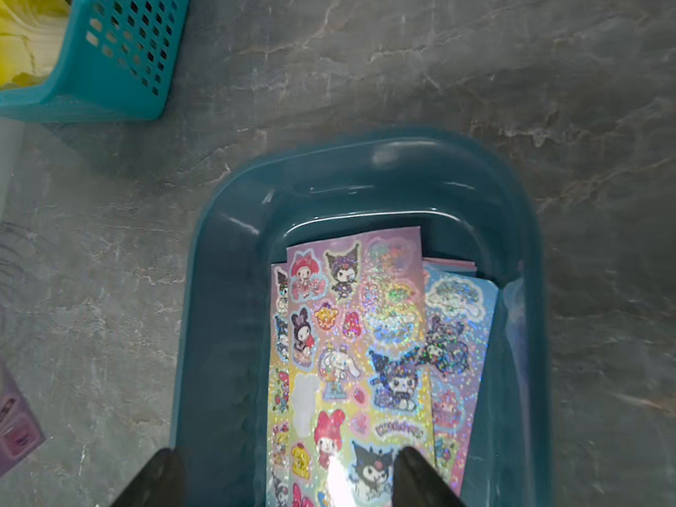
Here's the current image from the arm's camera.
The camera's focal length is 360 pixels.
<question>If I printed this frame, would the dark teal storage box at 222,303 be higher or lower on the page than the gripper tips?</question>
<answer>Higher.</answer>
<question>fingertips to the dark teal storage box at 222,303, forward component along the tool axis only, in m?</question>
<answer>0.128</answer>
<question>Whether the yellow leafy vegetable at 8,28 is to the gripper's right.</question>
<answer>Nope.</answer>
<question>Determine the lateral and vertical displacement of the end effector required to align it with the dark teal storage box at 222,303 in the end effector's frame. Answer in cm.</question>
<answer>left: 4.2, down: 3.5</answer>
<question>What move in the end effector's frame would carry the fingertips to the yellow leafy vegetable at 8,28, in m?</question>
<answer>left: 0.257, up: 0.121, forward: 0.315</answer>
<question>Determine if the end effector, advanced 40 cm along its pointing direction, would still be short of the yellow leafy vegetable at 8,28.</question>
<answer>Nope.</answer>
